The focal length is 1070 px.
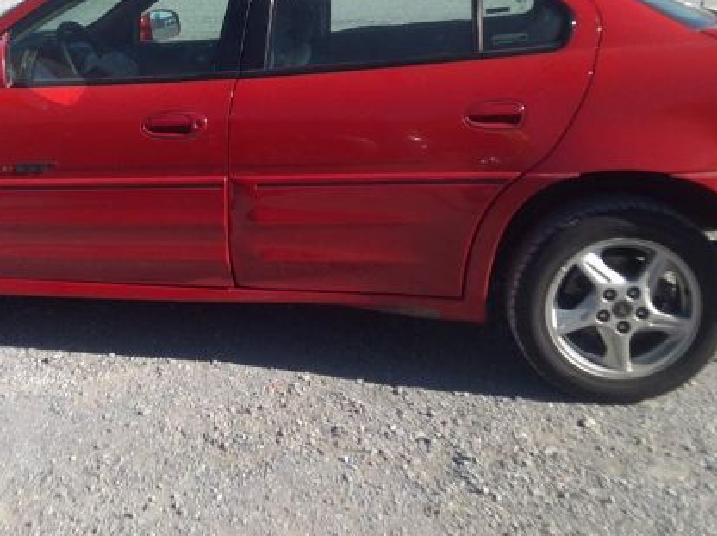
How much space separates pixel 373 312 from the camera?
476 cm

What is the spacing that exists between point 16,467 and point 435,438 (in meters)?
1.38

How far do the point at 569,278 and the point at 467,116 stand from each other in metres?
0.68

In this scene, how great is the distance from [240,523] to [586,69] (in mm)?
1864

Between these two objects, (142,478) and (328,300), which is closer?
(142,478)

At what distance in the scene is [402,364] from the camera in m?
4.23

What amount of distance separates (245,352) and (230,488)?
993 millimetres

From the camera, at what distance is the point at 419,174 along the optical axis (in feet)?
12.2

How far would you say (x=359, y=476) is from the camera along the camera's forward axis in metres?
3.43

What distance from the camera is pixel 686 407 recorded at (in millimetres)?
3920

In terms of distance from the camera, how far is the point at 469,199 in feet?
12.2

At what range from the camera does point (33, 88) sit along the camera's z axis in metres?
3.91

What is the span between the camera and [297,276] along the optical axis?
3.96 metres

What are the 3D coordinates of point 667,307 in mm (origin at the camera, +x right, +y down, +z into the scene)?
(1077, 133, 3860)

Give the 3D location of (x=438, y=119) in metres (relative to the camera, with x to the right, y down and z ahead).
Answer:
(0.27, -0.51, 3.66)

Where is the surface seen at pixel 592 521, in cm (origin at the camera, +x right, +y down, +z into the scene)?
(68, 73, 325)

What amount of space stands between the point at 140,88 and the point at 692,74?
1.92 m

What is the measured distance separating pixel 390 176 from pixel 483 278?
495mm

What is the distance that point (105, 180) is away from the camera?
388 cm
